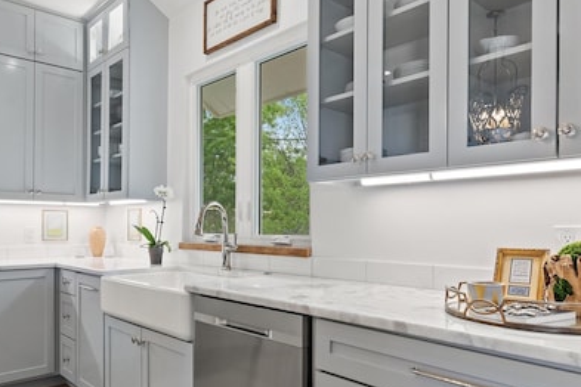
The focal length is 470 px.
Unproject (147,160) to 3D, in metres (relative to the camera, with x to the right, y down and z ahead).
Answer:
(-1.01, -0.23, 3.21)

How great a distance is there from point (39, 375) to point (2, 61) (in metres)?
2.27

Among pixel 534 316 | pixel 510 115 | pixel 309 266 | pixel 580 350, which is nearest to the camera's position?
pixel 580 350

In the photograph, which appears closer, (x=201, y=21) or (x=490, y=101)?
(x=490, y=101)

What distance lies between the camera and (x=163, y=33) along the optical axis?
3.38 m

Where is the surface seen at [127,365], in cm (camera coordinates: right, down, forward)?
(-85, 90, 228)

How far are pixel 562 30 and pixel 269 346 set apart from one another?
126cm

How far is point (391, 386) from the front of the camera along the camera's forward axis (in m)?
1.30

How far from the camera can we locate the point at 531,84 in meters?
1.48

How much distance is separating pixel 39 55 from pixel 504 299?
3.51 metres

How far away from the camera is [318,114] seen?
2.01 meters

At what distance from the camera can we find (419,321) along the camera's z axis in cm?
126

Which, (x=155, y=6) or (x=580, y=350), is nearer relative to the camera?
(x=580, y=350)

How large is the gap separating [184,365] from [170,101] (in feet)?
6.62

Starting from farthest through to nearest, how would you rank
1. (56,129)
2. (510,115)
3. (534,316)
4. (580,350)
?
(56,129) → (510,115) → (534,316) → (580,350)

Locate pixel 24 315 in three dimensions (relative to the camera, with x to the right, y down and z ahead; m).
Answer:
(-1.81, 0.82, 2.91)

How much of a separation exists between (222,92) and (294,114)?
2.17ft

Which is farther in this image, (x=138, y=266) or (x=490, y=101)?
(x=138, y=266)

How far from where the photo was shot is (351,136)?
190cm

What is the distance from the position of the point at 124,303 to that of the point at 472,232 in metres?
1.61

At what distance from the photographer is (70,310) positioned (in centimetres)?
292

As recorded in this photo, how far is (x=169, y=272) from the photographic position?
2793 millimetres

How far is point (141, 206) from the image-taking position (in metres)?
3.47
